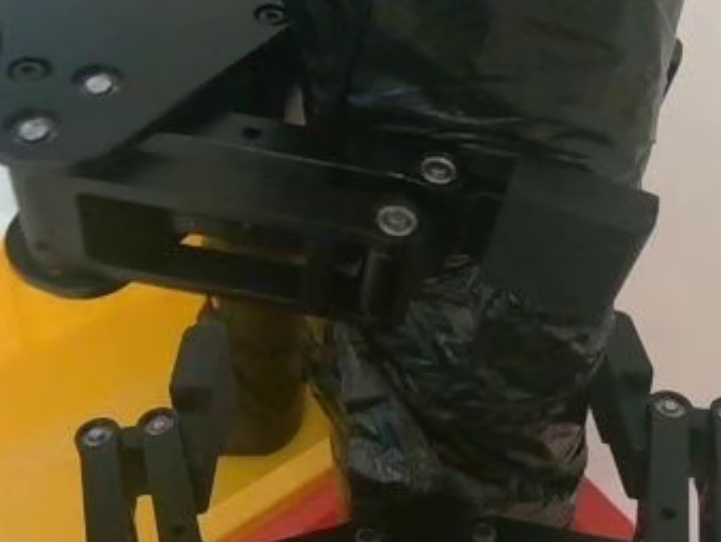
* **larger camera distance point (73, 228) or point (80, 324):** point (80, 324)
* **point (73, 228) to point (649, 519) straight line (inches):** 3.8
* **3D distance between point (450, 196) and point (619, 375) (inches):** 3.0
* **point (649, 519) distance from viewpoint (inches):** 5.3
